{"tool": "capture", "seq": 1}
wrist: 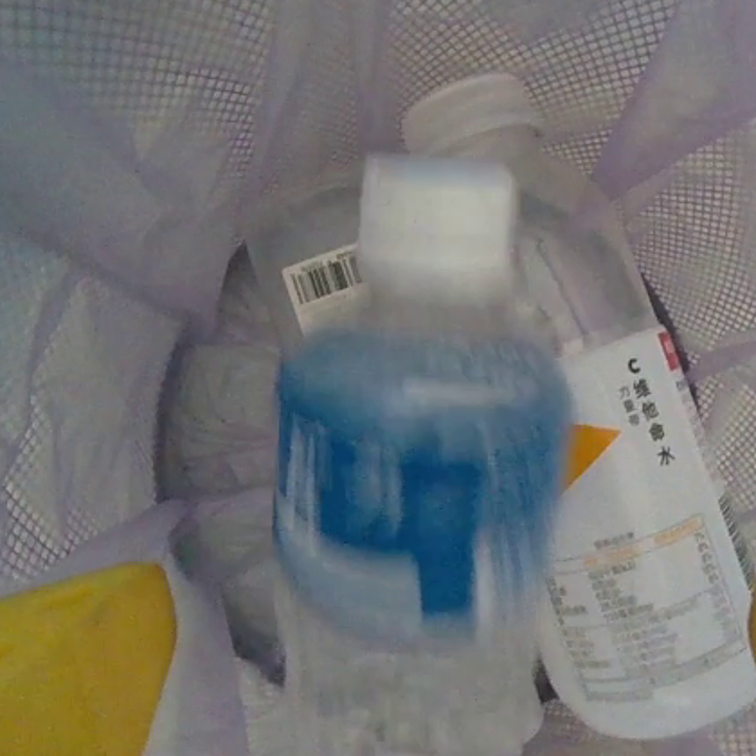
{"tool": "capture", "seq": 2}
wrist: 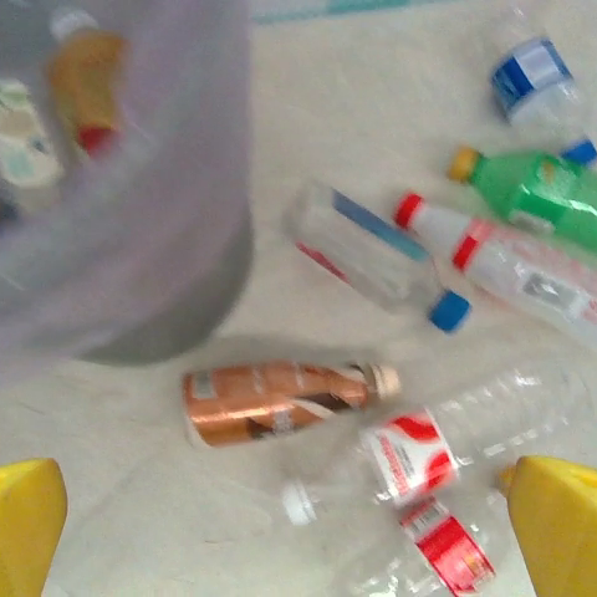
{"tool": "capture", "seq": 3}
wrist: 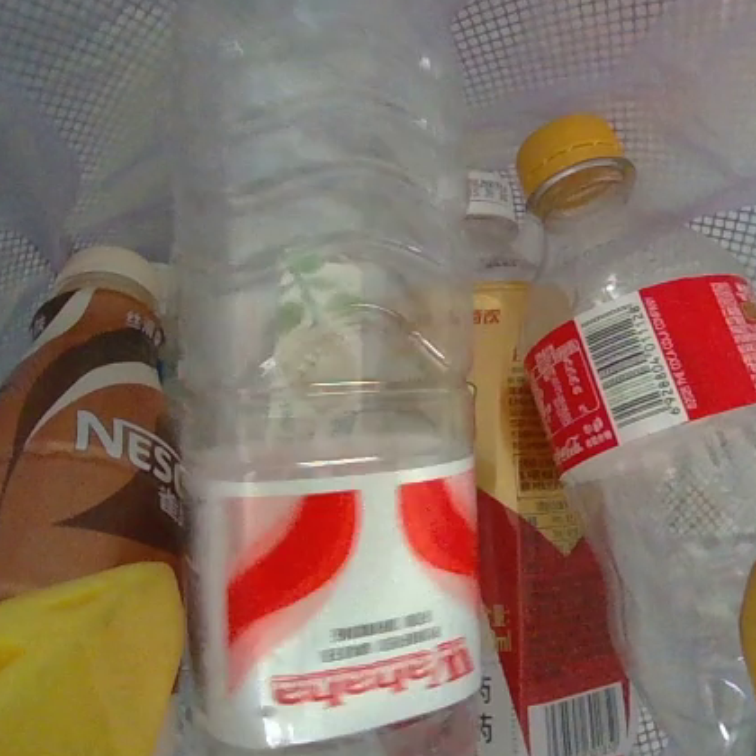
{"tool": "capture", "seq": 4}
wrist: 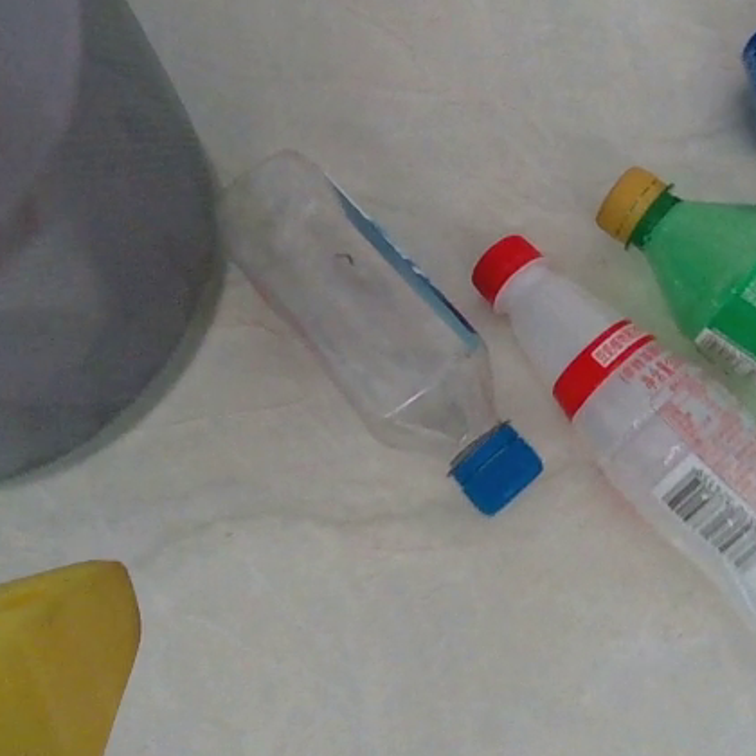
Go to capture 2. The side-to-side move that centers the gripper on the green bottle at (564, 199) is 21.8 cm to the right.
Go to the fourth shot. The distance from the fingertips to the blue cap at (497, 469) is 16.4 cm.
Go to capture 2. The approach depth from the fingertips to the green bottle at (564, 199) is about 30.2 cm.
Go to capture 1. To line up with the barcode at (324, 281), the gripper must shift left.
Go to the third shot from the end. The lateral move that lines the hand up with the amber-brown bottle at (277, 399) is 0.4 cm to the left.
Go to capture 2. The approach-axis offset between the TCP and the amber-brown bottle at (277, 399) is 21.5 cm.
